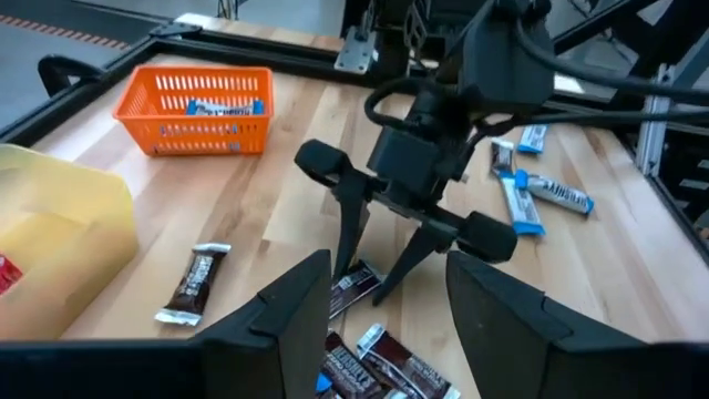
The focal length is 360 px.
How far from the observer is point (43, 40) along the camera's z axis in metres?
2.33

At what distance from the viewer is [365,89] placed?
21.76 inches

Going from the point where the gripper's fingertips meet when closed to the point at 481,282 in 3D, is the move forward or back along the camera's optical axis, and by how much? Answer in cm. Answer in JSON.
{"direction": "back", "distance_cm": 2.7}

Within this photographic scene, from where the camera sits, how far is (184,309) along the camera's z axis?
0.26 metres

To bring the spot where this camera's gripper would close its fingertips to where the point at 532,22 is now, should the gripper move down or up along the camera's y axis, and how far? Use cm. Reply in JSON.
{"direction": "up", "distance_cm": 12.7}

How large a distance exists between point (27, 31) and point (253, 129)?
3.10 metres

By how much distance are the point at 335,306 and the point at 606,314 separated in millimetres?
239

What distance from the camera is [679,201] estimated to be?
611mm

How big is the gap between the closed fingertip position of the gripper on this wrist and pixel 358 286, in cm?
19.6

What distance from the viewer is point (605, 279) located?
339mm

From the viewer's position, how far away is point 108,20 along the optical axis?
270.2 centimetres

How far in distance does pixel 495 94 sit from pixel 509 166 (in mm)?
263

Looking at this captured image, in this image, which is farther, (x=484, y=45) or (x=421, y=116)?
(x=421, y=116)

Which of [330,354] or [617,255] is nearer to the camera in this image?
[330,354]

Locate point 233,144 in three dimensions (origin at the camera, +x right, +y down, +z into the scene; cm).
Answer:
(-13.6, -6.4, 39.2)

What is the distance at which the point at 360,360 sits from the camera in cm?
25.2

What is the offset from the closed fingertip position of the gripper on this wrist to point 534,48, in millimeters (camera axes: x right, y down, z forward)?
(89, -106, 90)

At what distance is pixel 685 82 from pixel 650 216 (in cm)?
21.7

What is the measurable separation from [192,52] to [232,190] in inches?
12.51

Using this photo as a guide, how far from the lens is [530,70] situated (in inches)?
8.01

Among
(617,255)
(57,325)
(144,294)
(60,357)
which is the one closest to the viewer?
(60,357)

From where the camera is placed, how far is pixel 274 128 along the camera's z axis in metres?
0.45

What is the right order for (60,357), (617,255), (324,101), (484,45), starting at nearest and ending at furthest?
(60,357), (484,45), (617,255), (324,101)

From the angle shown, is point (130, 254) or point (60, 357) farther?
point (130, 254)

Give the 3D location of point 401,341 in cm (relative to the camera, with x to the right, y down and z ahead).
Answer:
(3.3, 10.6, 27.3)

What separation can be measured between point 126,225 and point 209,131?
0.14m

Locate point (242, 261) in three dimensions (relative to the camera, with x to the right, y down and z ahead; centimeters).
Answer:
(-9.9, 5.0, 30.7)
